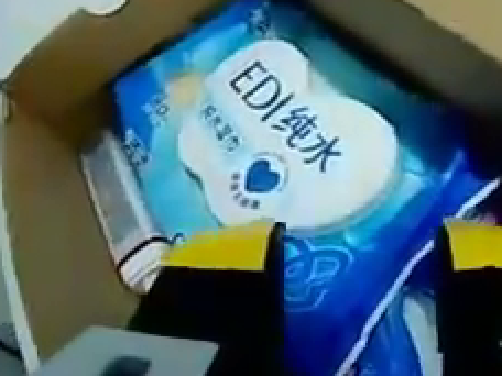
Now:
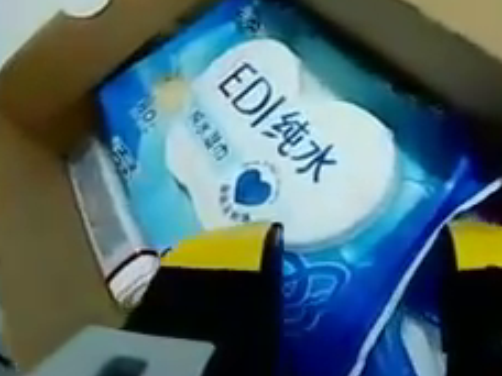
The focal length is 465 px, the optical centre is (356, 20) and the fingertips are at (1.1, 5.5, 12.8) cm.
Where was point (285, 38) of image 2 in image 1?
[293, 39]
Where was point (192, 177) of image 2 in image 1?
[204, 166]
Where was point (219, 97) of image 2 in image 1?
[230, 93]
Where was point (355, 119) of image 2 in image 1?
[359, 115]
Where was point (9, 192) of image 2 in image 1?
[25, 179]
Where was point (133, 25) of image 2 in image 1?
[149, 23]
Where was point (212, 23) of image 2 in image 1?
[224, 23]
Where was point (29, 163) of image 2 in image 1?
[44, 153]
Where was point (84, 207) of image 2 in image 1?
[97, 197]
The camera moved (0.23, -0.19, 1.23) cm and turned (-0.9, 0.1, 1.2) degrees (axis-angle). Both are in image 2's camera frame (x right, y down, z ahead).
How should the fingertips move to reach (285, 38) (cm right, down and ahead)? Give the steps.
In image 1: (293, 39)
Lens distortion: small
Without the rotation = (293, 39) rotated by (0.9, -0.1, -1.2) degrees = (293, 33)
Shift in x = 293 - 285 = 8 px, too small to triangulate
Estimated depth ≈ 20.1 cm
Right of the camera = (x - centre x) · depth / focal length = (285 - 356) · 20.1 / 465 = -3.1 cm
Down from the camera = (y - centre y) · depth / focal length = (38 - 20) · 20.1 / 465 = 0.8 cm
Offset = (right, down, depth) - fingertips = (-3.1, 0.8, 20.1) - (1.1, 5.5, 12.8) = (-4.2, -4.7, 7.3) cm
If I closed now, would that point be between the fingertips? no
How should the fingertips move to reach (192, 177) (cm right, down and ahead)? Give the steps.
In image 1: (204, 166)
Lens distortion: too large to triangulate
Estimated depth ≈ 16.4 cm
Right of the camera ≈ -6.3 cm
Down from the camera ≈ 6.0 cm
Offset = (right, down, depth) - fingertips = (-6.3, 6.0, 16.4) - (1.1, 5.5, 12.8) = (-7.4, 0.5, 3.6) cm
If I closed now, would that point be between the fingertips? no
